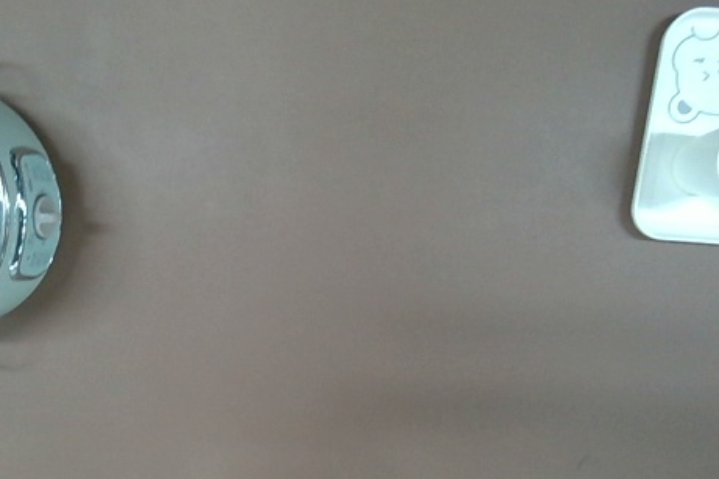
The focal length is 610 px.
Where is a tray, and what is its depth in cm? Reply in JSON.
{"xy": [687, 219], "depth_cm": 61.1}
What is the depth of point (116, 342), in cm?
66.5
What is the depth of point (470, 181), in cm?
62.1
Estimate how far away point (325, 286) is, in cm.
64.6
